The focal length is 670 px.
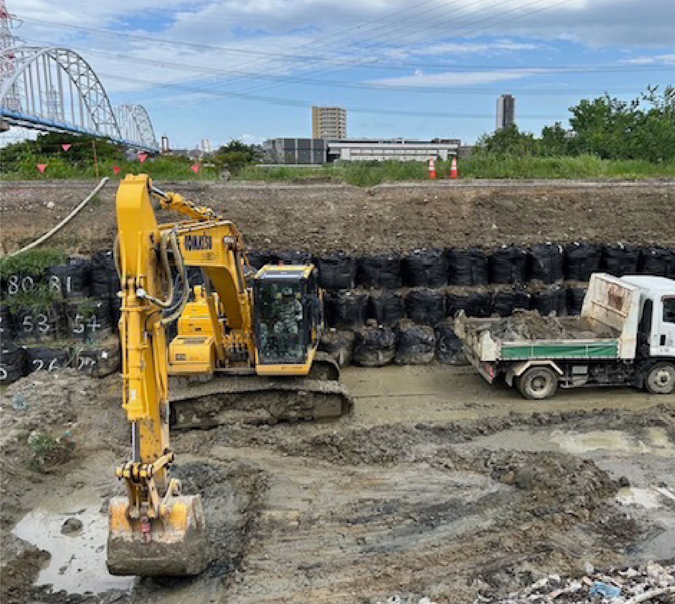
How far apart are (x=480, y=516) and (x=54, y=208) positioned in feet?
47.3

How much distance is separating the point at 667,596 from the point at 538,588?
43.0 inches

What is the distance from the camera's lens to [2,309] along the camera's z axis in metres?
13.2

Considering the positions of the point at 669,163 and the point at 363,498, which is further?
the point at 669,163

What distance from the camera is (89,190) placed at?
748 inches

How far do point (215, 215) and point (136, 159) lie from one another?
78.5ft

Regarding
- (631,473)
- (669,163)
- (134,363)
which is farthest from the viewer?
(669,163)

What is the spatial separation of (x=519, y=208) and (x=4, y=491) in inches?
557

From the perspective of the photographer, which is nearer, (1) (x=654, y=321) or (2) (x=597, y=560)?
(2) (x=597, y=560)

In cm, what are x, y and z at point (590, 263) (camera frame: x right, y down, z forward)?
(566, -86, 1509)

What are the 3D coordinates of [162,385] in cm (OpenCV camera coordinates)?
(-165, 79, 636)

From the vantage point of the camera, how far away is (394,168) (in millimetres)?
22719

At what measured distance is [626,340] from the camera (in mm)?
11562

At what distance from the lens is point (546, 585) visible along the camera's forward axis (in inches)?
245

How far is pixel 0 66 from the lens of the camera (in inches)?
1501

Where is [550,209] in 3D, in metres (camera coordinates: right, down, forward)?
(5.74, -2.50, 18.19)

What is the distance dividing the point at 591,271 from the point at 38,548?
12.3 meters

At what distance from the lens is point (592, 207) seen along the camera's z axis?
18266 mm

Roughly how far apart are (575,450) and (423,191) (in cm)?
1084

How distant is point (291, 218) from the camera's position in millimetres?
17688

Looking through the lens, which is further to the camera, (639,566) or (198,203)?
(198,203)

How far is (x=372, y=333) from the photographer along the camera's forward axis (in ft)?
44.3

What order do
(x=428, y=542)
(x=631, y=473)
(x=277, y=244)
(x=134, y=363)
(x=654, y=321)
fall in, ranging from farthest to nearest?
1. (x=277, y=244)
2. (x=654, y=321)
3. (x=631, y=473)
4. (x=428, y=542)
5. (x=134, y=363)
